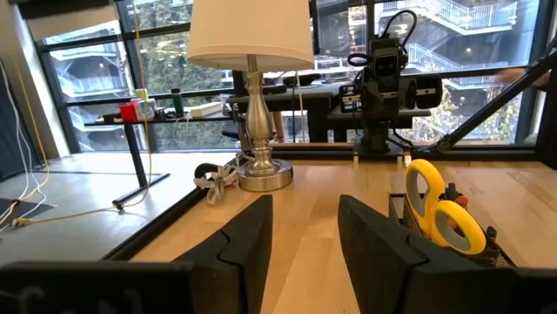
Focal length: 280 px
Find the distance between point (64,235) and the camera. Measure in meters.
2.158 m
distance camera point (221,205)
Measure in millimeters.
563 mm
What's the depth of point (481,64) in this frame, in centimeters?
297.0 cm
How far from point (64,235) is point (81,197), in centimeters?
81.6 cm
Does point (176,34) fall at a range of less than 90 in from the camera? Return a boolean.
false
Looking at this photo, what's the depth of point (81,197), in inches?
112.5 in
